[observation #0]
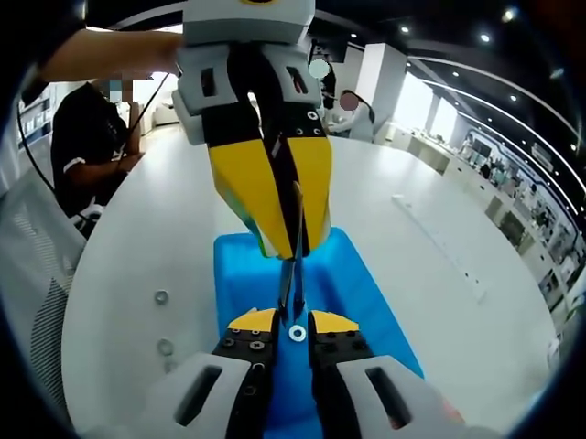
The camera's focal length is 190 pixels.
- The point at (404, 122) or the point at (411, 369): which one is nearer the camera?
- The point at (411, 369).
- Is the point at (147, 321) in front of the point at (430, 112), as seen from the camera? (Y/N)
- Y.
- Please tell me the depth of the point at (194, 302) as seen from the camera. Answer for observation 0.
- 153 mm.
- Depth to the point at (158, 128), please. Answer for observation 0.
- 2938 mm.
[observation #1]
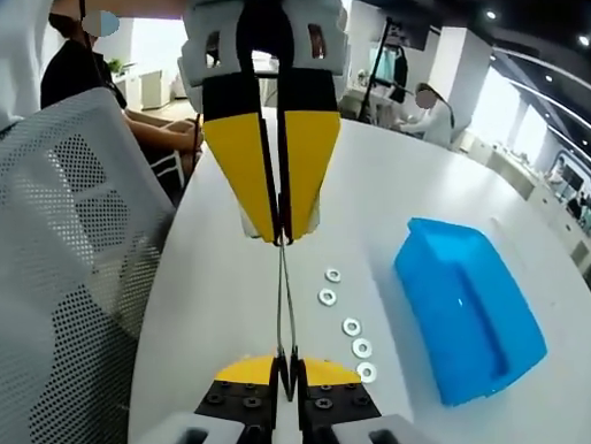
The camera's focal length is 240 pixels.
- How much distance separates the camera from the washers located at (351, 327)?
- 169 mm.
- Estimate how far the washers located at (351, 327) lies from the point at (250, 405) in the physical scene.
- 127 mm.
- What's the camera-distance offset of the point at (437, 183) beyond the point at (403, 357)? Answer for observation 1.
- 298 mm.
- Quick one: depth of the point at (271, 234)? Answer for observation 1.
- 79 mm.
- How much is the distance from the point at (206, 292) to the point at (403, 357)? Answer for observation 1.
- 161 mm.
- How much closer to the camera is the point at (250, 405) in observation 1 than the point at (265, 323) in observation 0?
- 31 mm.
